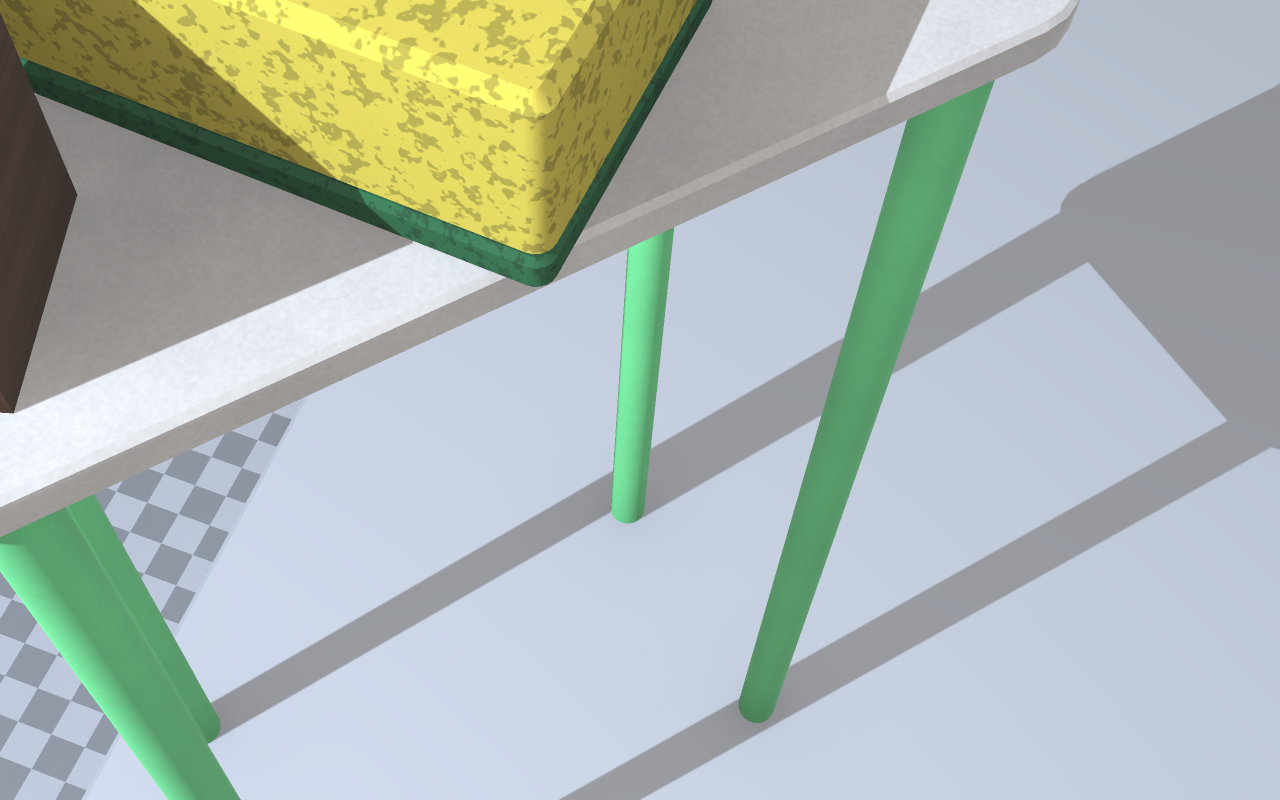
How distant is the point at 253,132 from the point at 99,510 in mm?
182

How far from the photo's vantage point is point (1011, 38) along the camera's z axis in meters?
0.224

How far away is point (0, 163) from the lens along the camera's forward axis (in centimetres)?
17.7

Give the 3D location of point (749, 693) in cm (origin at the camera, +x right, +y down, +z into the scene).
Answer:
(3.2, 8.7, 46.9)

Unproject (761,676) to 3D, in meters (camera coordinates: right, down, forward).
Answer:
(0.035, 0.079, 0.453)

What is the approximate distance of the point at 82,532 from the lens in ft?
1.145

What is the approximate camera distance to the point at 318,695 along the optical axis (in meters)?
0.484

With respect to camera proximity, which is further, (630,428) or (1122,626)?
(1122,626)

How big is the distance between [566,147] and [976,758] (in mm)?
351

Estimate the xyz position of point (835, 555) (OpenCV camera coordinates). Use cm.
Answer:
(6.4, 5.1, 51.6)

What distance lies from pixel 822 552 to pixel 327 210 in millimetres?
205

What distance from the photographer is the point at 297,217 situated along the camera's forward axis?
20.2cm

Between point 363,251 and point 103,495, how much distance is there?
1206 mm

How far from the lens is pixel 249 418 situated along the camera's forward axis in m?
0.194

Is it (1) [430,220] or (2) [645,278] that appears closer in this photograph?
(1) [430,220]

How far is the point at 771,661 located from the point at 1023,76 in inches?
11.59

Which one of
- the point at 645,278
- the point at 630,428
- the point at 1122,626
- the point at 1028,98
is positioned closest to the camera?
the point at 645,278

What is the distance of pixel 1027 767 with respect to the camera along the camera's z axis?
0.483 m

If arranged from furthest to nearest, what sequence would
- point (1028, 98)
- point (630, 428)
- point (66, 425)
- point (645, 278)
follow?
point (1028, 98) > point (630, 428) > point (645, 278) > point (66, 425)

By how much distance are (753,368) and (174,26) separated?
38.0 cm

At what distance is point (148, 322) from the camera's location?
0.193m

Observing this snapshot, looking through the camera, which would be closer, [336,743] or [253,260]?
[253,260]

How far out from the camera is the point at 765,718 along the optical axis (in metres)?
0.484
